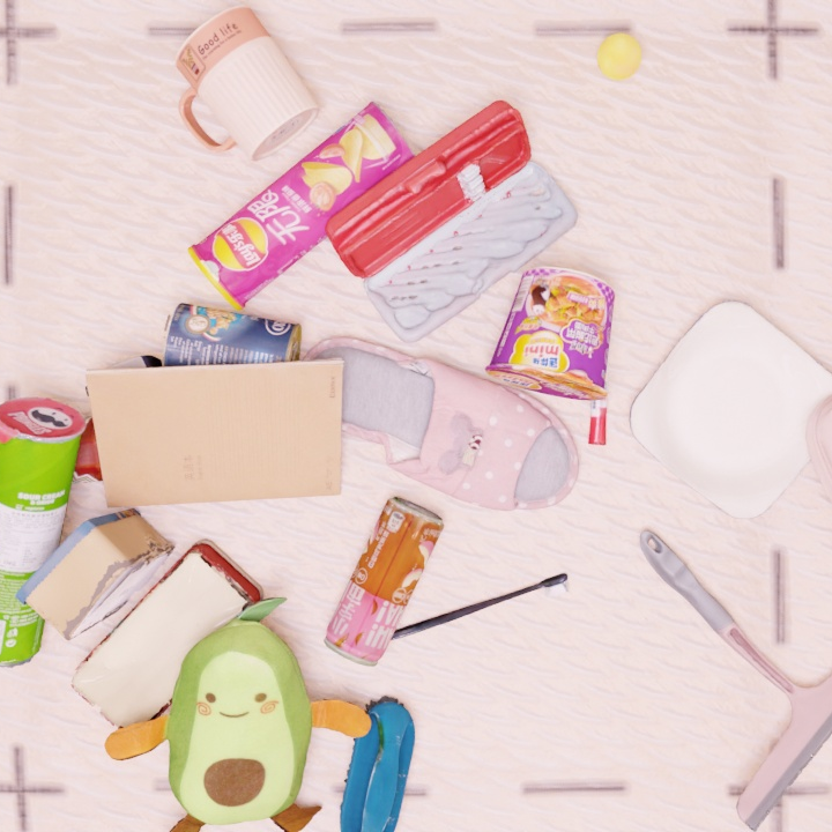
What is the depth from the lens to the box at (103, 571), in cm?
89.9
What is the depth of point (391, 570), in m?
0.937
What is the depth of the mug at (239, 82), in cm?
94.1
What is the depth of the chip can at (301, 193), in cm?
94.5
